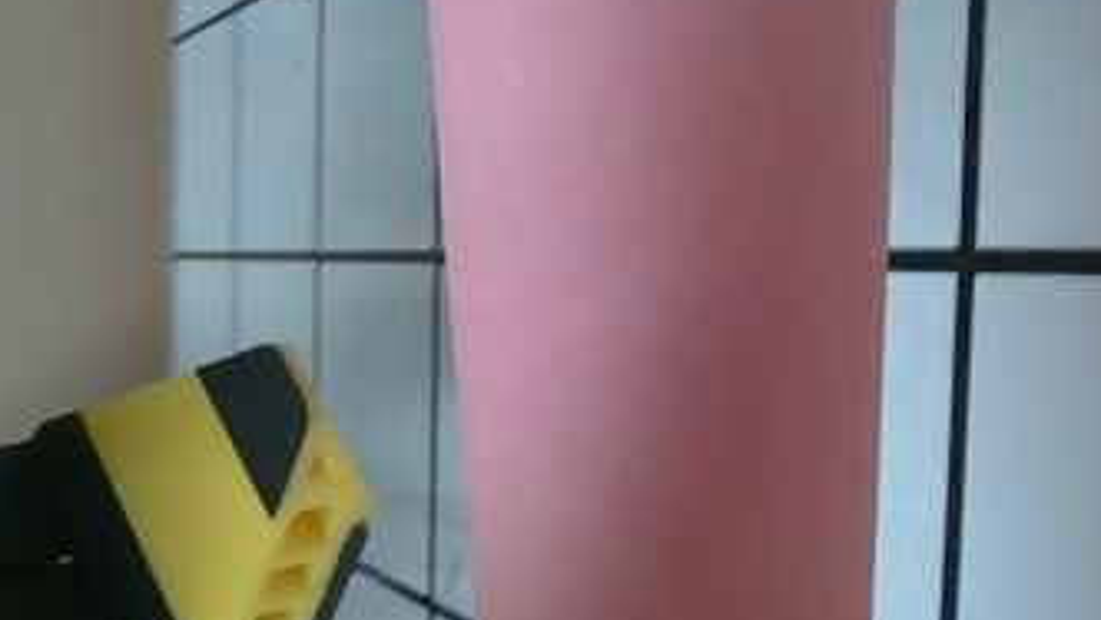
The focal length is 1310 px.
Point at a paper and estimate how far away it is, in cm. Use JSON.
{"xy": [658, 247], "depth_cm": 5.4}
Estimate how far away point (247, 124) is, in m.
0.517
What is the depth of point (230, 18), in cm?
53.7
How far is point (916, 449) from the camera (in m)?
0.215
